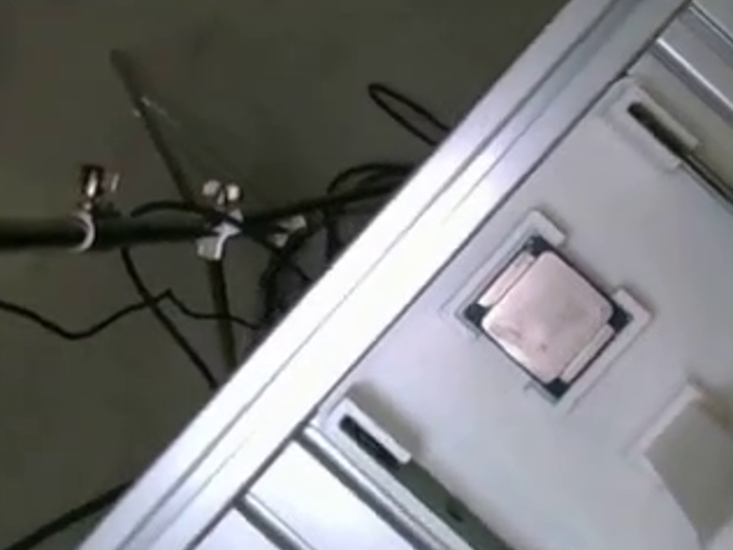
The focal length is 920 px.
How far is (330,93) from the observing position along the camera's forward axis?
1250mm

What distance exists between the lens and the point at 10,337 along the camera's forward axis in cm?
132.7

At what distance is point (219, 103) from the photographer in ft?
4.191

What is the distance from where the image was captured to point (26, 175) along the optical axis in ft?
4.335

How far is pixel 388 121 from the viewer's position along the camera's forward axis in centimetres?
123.5

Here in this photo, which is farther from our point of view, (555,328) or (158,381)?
(158,381)

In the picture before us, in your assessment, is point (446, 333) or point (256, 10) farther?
point (256, 10)

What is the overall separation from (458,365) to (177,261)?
95.4cm

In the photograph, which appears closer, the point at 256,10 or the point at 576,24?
the point at 576,24

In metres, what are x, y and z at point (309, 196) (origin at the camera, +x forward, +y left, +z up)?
(1.251, 0.075, 0.107)

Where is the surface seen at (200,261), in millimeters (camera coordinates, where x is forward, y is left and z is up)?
(1282, 224, 20)

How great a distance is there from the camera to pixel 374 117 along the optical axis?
1238mm

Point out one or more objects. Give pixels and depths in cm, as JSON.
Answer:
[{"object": "white tray", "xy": [715, 265], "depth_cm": 36.3}]

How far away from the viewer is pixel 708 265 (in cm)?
36.3

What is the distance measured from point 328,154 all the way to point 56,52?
41.2 cm

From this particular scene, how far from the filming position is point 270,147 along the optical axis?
1.264 meters

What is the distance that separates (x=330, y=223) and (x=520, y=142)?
827mm
